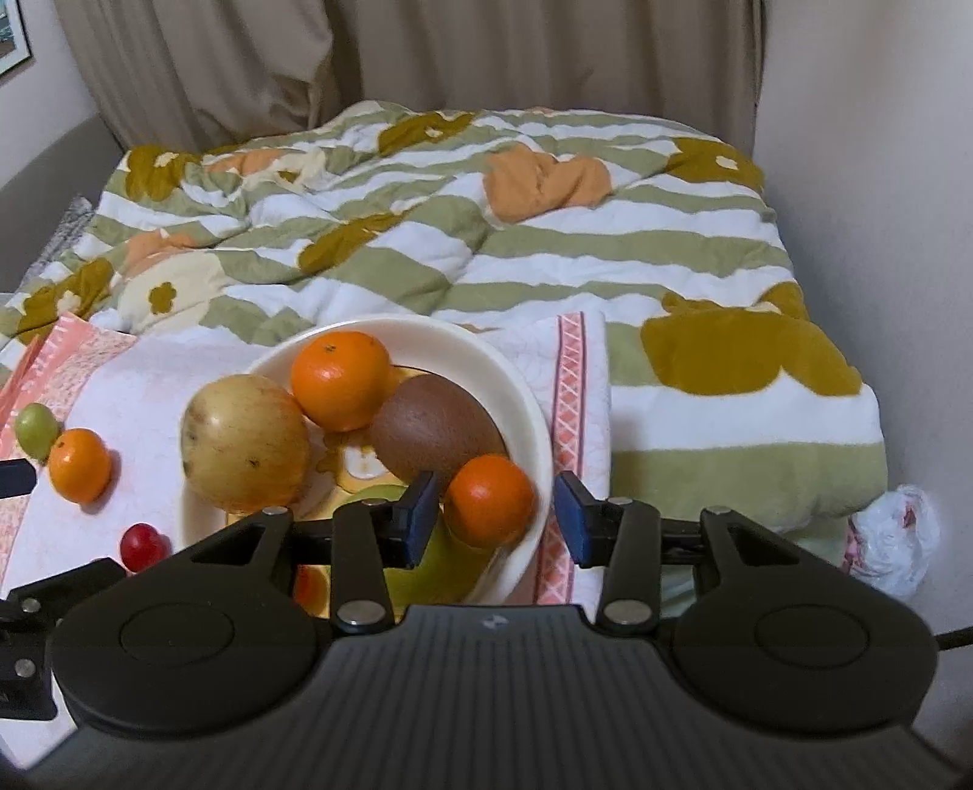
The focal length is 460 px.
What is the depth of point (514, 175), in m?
0.698
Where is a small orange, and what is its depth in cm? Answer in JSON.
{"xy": [489, 499], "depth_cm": 16.8}
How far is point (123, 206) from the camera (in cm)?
83.6
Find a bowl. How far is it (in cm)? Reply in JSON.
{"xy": [536, 419], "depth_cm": 20.4}
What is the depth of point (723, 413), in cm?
34.1
